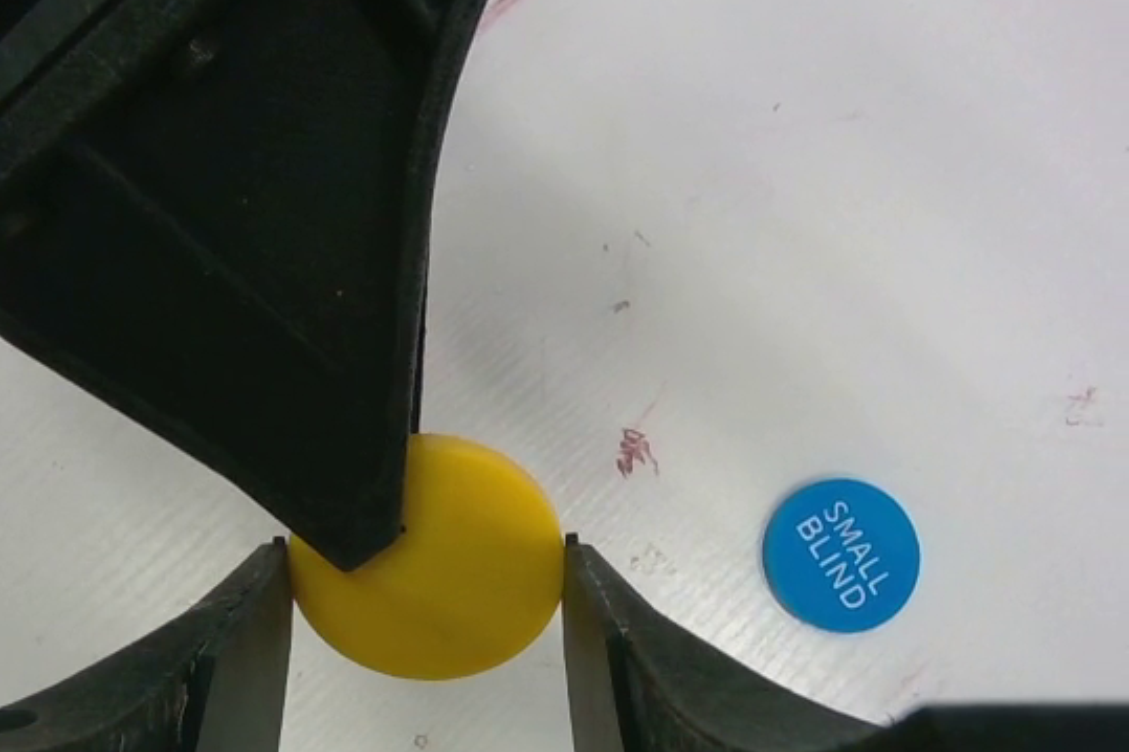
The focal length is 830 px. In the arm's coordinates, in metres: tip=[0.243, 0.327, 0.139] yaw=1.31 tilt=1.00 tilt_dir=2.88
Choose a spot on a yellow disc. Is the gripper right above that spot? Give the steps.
Yellow disc: pixel (461, 593)
Spot straight below the gripper: (431, 565)
Gap right in the picture ≈ 0.006 m
Gap up in the picture ≈ -0.005 m
Picture right, in the arm's axes = (cos(yaw), sin(yaw)) = (cos(1.31), sin(1.31)) = (0.258, 0.966)
Picture up, in the arm's axes = (-sin(yaw), cos(yaw)) = (-0.966, 0.258)
Move = gap right × picture right + gap up × picture up = 0.006 × (0.258, 0.966) + (-0.005) × (-0.966, 0.258) = (0.006, 0.005) m
New position = tip + move = (0.243, 0.327) + (0.006, 0.005) = (0.249, 0.332) m
Length of the move = √(0.006² + 0.005²) = 0.008 m
Lined up (within 0.02 m)? 0.008 < 0.02, so yes
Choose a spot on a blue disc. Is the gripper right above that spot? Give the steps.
Blue disc: pixel (843, 545)
Spot straight below the gripper: (431, 565)
Gap right in the picture ≈ 0.130 m
Gap up in the picture ≈ 0.004 m
Picture right, in the arm's axes = (cos(yaw), sin(yaw)) = (cos(1.31), sin(1.31)) = (0.258, 0.966)
Picture up, in the arm's axes = (-sin(yaw), cos(yaw)) = (-0.966, 0.258)
Move = gap right × picture right + gap up × picture up = 0.130 × (0.258, 0.966) + 0.004 × (-0.966, 0.258) = (0.030, 0.127) m
New position = tip + move = (0.243, 0.327) + (0.030, 0.127) = (0.273, 0.454) m
Length of the move = √(0.030² + 0.127²) = 0.130 m
Lined up (within 0.02 m)? 0.130 ≥ 0.02, so no
